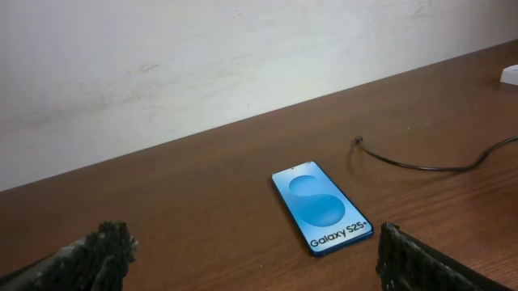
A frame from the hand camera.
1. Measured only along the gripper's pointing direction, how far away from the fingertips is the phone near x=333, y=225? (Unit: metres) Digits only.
0.160
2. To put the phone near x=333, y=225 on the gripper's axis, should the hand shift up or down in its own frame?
down
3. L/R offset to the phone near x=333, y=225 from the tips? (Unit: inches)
right 3.4
